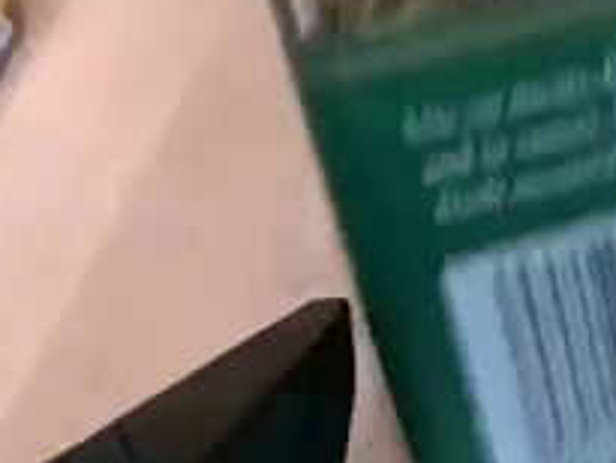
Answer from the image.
**Does the green label near <590, 275> lie beyond 10 centimeters of the camera?
Options: Yes | No**
No

**Find the distance between the point at <533, 103> and the camera.
Options: 10 centimeters | 3 centimeters | 7 centimeters | 5 centimeters**
7 centimeters

**how far away is the point at <100, 136> from the camera in this shot
Options: 57 centimeters | 31 centimeters | 17 centimeters**
31 centimeters

**i need the depth for the point at <428, 175>
Options: 11 centimeters | 17 centimeters | 7 centimeters | 26 centimeters**
7 centimeters

**Which is closer: the point at <551, 223>, the point at <208, 55>?
Options: the point at <208, 55> | the point at <551, 223>**
the point at <551, 223>

**I'd like the distance from the camera to the point at <118, 145>.
Options: 6 centimeters | 11 centimeters | 31 centimeters | 18 centimeters**
31 centimeters

**How much distance lies between the point at <115, 368> and the point at <551, 223>, point to point?
Options: 25 centimeters | 50 centimeters**
25 centimeters

